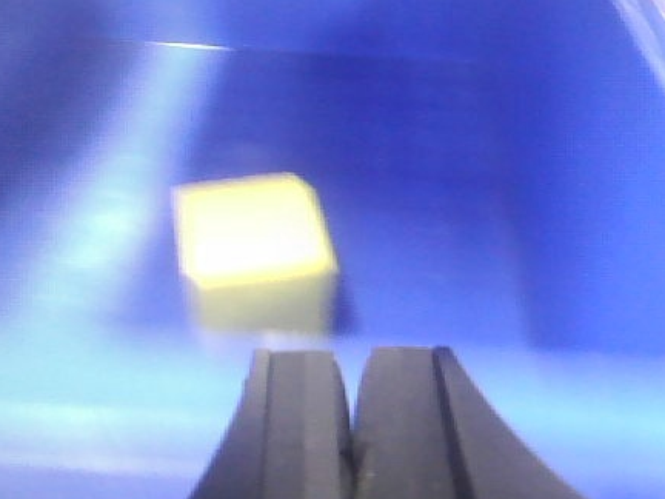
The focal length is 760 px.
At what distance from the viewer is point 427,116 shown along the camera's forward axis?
51.9 centimetres

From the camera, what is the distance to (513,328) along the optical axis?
0.382 metres

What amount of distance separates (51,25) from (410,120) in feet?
0.808

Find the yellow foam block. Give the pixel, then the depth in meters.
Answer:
[253, 248], 0.331 meters

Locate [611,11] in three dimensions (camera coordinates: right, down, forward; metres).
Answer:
(0.119, -0.102, 0.318)

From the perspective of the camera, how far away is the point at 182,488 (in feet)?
0.635

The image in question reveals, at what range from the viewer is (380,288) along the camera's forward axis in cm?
40.5

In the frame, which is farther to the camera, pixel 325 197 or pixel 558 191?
pixel 325 197

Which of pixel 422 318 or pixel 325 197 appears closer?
pixel 422 318

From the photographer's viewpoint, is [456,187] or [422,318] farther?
[456,187]

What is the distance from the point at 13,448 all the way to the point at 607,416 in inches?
5.51

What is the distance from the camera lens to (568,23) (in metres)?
0.382

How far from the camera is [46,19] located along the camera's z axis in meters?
0.495

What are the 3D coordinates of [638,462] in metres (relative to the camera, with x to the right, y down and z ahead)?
(0.071, 0.050, 0.181)

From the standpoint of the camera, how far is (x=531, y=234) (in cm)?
40.9

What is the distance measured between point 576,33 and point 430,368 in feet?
1.013

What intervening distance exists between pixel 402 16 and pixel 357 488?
1.629 ft

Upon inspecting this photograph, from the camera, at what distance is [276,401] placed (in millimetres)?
100
